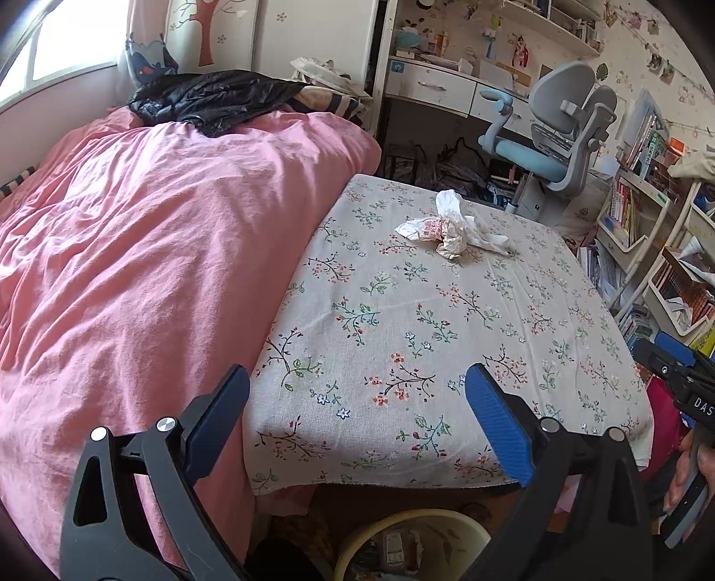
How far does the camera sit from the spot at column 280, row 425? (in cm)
17.7 centimetres

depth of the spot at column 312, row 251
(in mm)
329 millimetres

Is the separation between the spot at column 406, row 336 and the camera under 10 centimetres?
No

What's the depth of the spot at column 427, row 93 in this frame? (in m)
1.026 metres

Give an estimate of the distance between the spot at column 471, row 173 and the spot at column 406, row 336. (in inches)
64.9 inches

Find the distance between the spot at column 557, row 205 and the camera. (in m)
0.956 metres

